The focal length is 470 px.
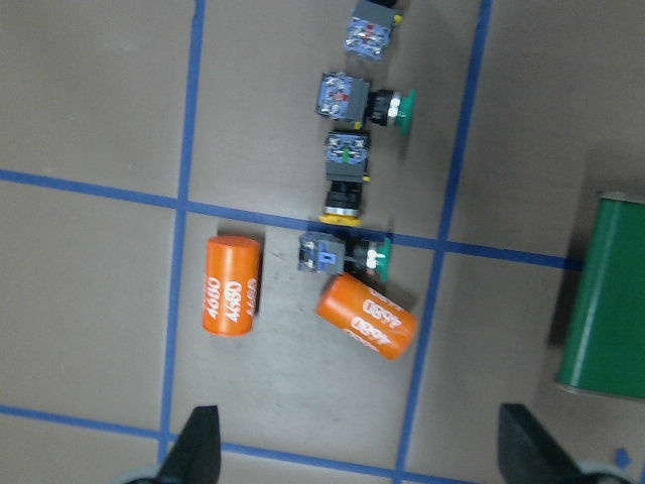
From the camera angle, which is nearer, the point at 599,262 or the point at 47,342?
the point at 599,262

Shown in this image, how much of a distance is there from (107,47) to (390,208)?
0.917ft

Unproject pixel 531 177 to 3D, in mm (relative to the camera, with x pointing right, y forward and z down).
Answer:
(175, 399, -54)

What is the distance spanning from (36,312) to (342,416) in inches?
12.21

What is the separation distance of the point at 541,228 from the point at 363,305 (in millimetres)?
170

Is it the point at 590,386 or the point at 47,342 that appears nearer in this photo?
the point at 590,386

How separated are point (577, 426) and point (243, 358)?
0.32 metres

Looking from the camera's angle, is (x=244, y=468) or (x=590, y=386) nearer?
(x=590, y=386)

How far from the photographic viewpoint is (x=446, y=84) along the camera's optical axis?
389mm

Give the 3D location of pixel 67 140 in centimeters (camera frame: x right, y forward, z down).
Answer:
(-23.1, 41.4, -9.0)

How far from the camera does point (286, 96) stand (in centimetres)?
39.7

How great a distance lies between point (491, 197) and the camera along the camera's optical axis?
0.40 meters

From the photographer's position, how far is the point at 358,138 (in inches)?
15.20

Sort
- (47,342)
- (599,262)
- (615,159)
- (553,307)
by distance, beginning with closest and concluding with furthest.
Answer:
(599,262)
(615,159)
(553,307)
(47,342)

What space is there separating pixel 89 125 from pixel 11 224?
0.12m

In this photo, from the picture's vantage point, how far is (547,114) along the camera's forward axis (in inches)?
15.33

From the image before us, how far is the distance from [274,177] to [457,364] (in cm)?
24.0

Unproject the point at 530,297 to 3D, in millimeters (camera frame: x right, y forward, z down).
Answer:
(183, 419, 51)

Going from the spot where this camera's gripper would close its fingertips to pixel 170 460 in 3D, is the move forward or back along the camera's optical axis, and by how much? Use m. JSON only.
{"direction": "back", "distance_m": 0.047}

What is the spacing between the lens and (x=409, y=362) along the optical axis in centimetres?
43.6

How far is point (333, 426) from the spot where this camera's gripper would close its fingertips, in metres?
0.32

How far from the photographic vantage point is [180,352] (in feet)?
1.46

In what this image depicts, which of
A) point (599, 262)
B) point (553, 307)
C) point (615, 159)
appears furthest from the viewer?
point (553, 307)

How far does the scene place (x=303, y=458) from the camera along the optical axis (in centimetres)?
46.0

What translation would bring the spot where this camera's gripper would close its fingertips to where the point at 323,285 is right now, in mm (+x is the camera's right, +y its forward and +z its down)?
(-15, 265, -18)

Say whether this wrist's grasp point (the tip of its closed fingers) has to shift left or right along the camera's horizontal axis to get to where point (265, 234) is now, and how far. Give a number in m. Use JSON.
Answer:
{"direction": "left", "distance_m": 0.067}

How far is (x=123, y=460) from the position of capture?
47.3 centimetres
